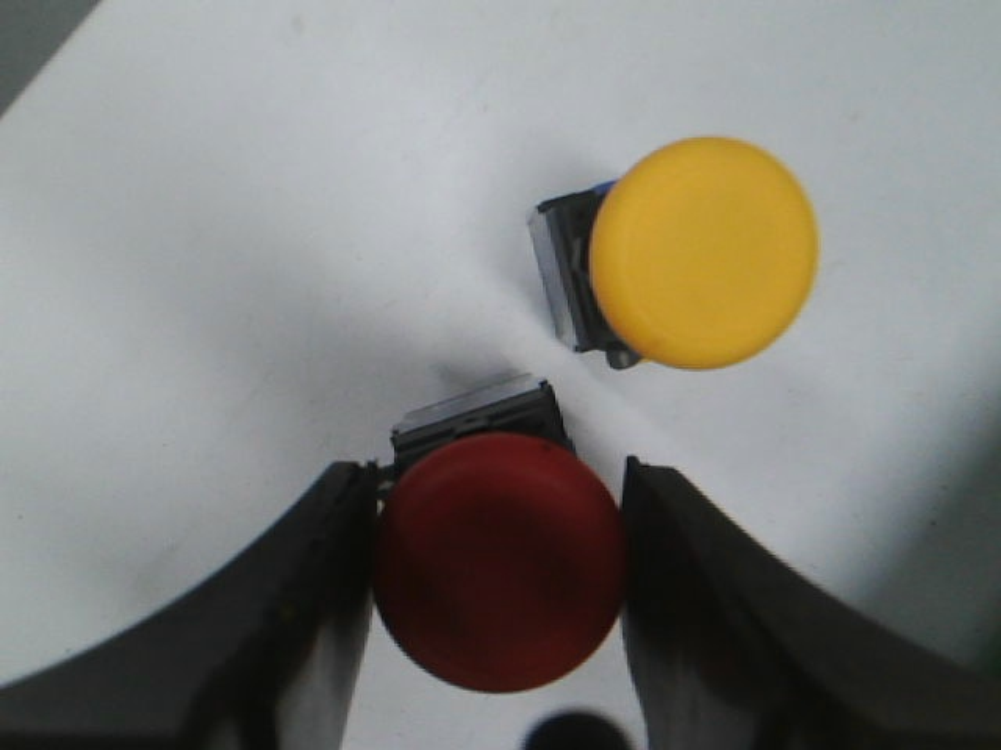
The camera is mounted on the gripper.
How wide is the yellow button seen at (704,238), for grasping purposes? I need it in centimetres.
3.8 centimeters
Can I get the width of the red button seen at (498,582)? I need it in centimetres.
3.7 centimeters
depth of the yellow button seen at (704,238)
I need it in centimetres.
12.5 centimeters
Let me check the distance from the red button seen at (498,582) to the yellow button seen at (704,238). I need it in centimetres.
6.3 centimeters
